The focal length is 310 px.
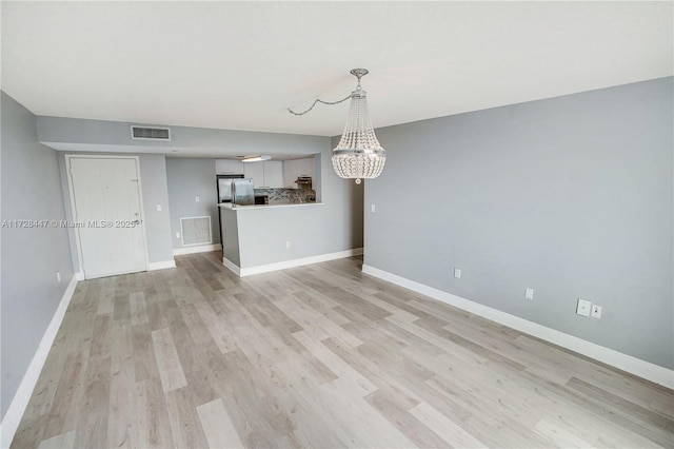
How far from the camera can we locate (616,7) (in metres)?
1.31

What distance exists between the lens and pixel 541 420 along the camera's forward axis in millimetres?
2004

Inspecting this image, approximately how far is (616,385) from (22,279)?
4646 millimetres

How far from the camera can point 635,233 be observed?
240cm

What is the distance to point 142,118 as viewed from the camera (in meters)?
3.54

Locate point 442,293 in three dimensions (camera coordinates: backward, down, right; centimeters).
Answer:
(-391, 88, 135)

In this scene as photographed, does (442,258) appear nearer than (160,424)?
No

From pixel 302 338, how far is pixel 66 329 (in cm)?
251

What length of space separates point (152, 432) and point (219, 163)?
556cm

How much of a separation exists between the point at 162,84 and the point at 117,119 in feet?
5.78

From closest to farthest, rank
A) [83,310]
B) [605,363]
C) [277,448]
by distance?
1. [277,448]
2. [605,363]
3. [83,310]

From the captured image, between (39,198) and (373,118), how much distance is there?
3.73 m

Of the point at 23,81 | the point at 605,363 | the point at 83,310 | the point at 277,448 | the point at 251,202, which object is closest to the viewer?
the point at 277,448

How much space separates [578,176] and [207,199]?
6.25 metres

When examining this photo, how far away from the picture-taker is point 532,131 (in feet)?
9.59

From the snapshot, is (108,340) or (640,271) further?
(108,340)

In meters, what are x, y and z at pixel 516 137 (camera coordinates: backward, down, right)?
(-3.04, -0.86, 1.79)

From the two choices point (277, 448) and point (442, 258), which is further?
point (442, 258)

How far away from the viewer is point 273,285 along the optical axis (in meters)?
4.55

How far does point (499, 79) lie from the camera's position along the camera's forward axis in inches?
89.7

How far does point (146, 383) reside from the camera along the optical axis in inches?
93.5

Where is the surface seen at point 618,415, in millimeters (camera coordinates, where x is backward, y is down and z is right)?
(-2053, 1283, 1890)

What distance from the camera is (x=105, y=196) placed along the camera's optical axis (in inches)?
189
